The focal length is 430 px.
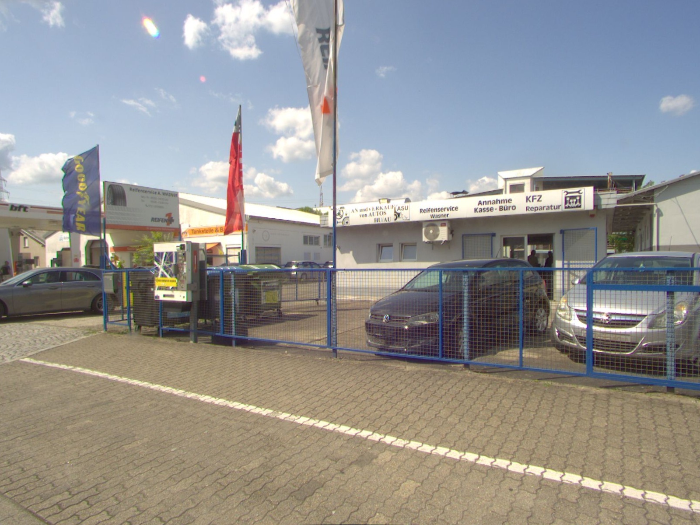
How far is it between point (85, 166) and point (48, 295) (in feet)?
23.2

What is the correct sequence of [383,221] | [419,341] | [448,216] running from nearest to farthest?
[419,341] → [448,216] → [383,221]

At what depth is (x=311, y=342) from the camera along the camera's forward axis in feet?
26.4

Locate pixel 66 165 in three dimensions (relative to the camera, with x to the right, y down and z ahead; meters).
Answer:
(-10.92, -3.60, 16.63)

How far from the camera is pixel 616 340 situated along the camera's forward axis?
5071mm

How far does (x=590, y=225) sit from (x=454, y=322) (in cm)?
931

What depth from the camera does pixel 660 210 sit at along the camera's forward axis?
27.7 metres

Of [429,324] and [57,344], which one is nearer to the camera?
[429,324]

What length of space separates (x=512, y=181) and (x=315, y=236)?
49.7 m

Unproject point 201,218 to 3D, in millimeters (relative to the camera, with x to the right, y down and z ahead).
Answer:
(-11243, -3219, 32625)

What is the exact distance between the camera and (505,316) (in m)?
5.01

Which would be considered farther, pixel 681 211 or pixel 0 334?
pixel 681 211

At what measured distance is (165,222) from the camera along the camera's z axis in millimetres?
10765

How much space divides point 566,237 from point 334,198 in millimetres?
9616

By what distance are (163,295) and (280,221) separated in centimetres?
2490

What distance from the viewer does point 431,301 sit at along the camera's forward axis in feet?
18.2

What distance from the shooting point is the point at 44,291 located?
11958 millimetres

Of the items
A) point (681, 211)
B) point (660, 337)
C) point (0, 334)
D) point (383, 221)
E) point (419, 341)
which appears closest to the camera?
point (660, 337)

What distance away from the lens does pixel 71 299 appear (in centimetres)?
1244

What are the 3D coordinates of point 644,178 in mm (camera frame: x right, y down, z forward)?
(45086, -12414, 65989)

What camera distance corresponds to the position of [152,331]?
9.86 meters

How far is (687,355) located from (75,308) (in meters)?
14.1

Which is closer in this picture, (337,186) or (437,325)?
(437,325)
